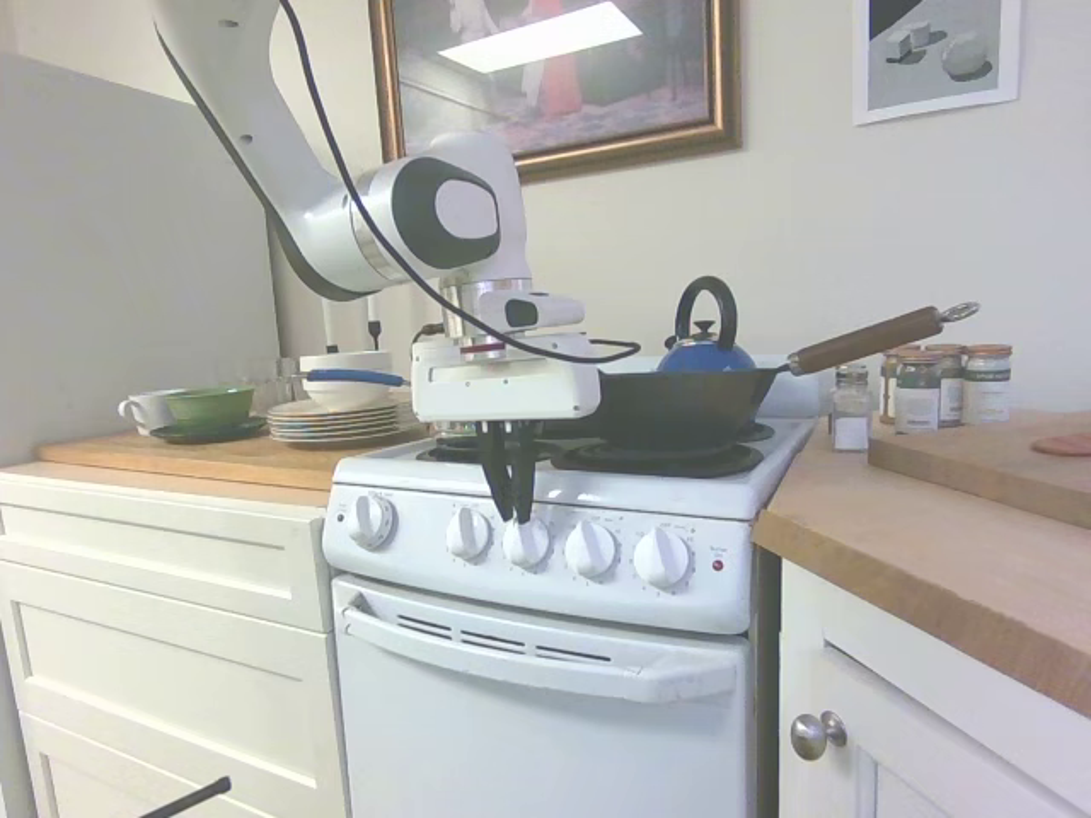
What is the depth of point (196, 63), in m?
0.460
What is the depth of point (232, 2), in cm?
41.7
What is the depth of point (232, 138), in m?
0.511
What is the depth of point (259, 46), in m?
0.484
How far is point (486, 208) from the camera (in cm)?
54.1
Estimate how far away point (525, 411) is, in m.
0.601
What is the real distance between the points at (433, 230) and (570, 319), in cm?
14.0
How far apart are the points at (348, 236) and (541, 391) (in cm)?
20.1
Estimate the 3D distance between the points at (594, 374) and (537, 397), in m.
0.053
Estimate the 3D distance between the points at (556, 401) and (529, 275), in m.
0.120
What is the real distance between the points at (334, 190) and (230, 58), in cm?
11.3
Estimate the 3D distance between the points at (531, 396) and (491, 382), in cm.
4.5
